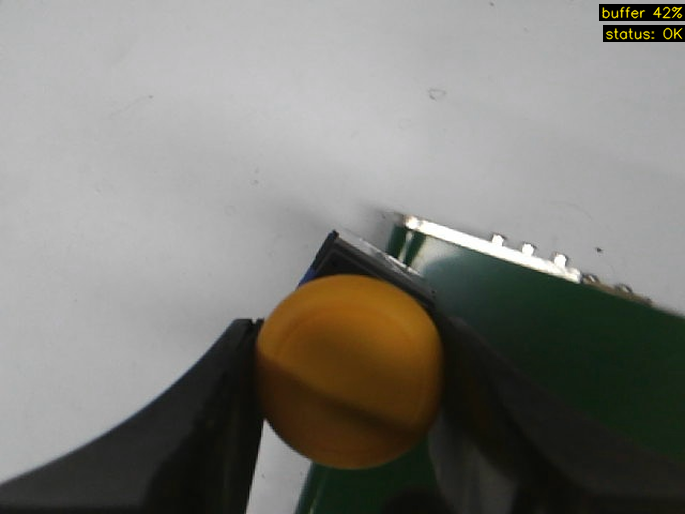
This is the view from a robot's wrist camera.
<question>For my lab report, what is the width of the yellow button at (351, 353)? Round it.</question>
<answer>approximately 0.04 m</answer>
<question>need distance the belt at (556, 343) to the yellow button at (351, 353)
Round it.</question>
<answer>approximately 0.15 m</answer>
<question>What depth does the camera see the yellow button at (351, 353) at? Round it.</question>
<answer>approximately 0.11 m</answer>
